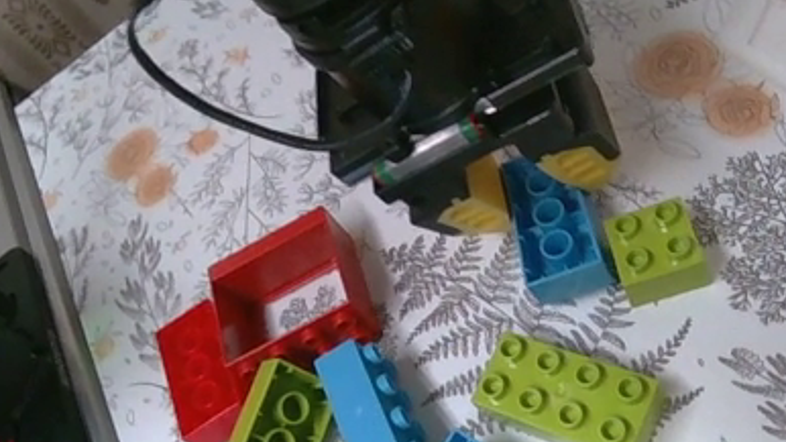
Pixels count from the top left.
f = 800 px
Trimming the picture from its right side, which would disappear sooner: the light blue brick at column 383, row 438 or the lime brick at column 583, row 402?
a) the light blue brick b) the lime brick
Answer: b)
If the image were flipped vertically, which would be further left, the light blue brick at column 383, row 438 or the lime brick at column 583, row 402?
a) the lime brick b) the light blue brick
Answer: b)
